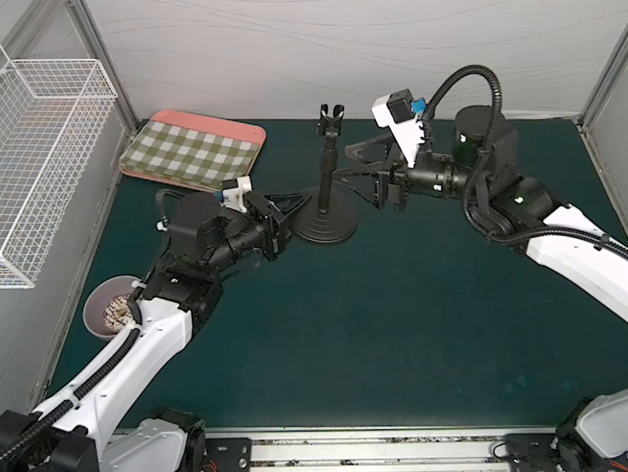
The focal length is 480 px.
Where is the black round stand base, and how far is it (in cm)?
(317, 229), 72.4 cm
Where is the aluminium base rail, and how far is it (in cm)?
(278, 467), 76.8 cm
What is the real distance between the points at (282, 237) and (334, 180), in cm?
13.7
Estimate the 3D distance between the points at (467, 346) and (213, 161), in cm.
69.1
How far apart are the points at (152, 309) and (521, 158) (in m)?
0.926
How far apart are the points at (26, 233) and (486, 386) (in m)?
0.748
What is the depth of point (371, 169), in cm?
61.1
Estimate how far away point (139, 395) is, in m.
0.513
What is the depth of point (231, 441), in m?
0.770
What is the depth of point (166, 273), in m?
0.638
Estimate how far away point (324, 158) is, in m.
0.660
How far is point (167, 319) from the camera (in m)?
0.559
